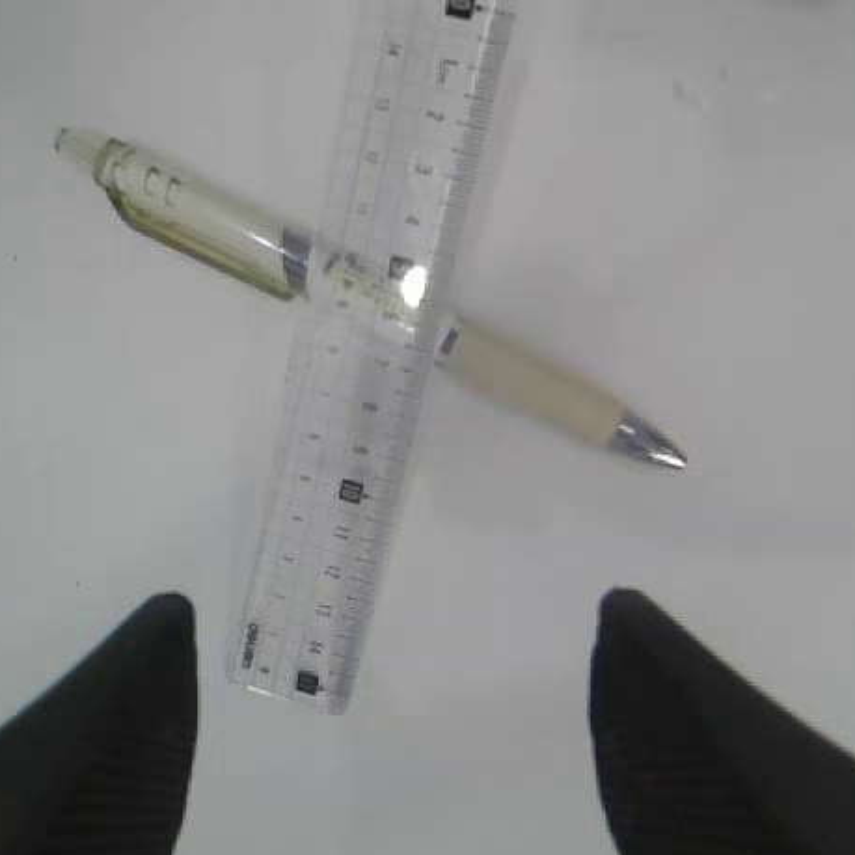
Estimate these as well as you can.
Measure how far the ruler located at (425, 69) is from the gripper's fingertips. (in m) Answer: 0.113 m
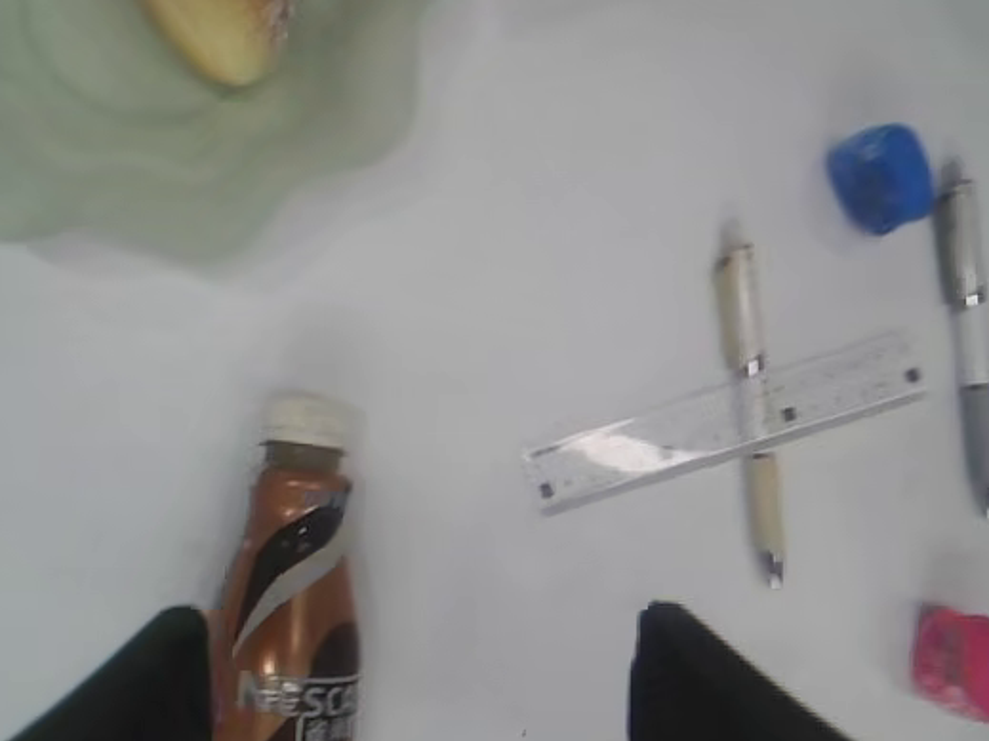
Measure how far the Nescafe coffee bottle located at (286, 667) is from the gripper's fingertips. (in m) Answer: 0.198 m
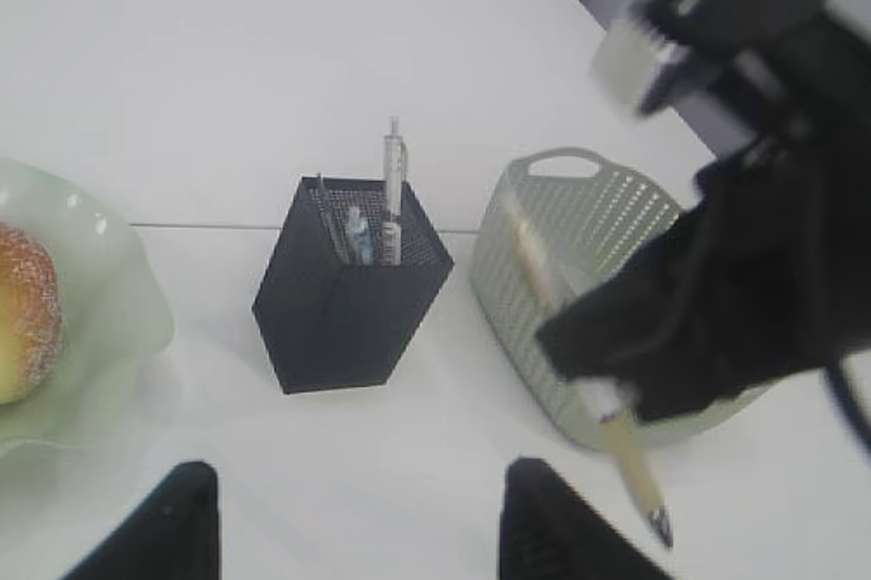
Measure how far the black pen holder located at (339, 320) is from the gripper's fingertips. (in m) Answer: 0.346 m
